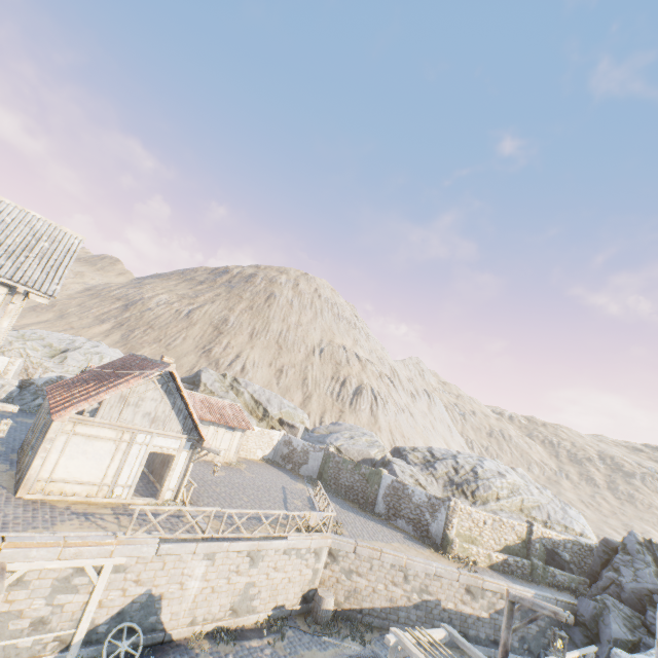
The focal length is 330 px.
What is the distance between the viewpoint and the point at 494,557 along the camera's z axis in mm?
20875

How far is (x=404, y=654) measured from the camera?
419 inches

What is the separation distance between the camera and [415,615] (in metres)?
17.2

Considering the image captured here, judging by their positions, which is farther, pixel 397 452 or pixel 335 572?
pixel 397 452

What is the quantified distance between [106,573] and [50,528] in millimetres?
2277

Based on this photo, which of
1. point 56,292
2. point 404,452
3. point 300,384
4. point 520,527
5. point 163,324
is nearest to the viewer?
point 56,292

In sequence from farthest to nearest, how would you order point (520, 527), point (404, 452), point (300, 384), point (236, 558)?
point (300, 384), point (404, 452), point (520, 527), point (236, 558)

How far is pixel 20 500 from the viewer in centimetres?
1168

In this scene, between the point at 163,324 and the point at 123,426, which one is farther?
the point at 163,324

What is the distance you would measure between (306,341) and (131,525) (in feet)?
216

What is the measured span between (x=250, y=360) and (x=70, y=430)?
5007 centimetres

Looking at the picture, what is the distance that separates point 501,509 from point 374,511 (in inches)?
431

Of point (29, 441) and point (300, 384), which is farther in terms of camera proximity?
point (300, 384)

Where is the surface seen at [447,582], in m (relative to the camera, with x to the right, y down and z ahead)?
(6.42, 13.70, 17.78)

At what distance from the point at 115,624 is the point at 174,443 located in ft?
20.7

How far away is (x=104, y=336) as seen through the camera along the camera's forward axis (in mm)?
60844

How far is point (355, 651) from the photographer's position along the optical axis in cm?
1443

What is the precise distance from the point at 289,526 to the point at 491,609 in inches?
472

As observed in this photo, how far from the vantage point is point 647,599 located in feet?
56.0

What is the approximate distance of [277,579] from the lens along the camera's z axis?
15086 millimetres

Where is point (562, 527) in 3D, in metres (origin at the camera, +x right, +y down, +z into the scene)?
(19.30, 16.41, 27.14)

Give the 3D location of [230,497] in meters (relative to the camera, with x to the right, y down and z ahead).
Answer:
(-5.65, 9.67, 18.92)

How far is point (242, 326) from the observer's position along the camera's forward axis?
72.3 m
